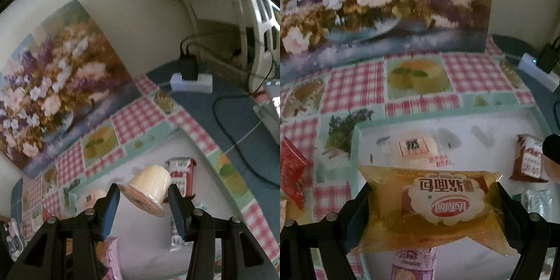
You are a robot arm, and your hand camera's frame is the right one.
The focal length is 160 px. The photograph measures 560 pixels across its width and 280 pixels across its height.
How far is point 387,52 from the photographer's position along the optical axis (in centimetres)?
31.5

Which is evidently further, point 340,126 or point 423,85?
point 423,85

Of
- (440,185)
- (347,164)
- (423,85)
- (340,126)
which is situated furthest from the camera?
(423,85)

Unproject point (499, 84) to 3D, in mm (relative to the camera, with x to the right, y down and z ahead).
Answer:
(159, -112, 284)

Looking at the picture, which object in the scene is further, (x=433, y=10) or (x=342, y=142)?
(x=433, y=10)

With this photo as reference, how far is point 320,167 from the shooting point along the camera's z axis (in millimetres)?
210

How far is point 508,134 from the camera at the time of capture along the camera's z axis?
231 mm

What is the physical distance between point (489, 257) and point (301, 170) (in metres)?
0.264

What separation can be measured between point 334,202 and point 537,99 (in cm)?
41.4

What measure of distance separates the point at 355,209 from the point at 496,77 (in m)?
0.334

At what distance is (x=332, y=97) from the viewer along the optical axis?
0.268m

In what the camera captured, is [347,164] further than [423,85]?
No

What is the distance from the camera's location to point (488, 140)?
227 mm

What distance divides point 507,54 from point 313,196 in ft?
1.666

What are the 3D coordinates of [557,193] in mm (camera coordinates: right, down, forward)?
(219, 87, 180)

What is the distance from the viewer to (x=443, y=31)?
292 millimetres

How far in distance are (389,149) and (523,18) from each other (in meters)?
0.559

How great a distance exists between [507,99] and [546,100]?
0.124 metres

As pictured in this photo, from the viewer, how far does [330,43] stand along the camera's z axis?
0.882ft

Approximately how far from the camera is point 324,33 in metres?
0.246

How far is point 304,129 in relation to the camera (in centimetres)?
23.9

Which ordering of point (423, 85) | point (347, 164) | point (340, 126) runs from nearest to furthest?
point (347, 164)
point (340, 126)
point (423, 85)

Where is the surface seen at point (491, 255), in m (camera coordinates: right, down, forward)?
(0.089, 0.148, 0.154)
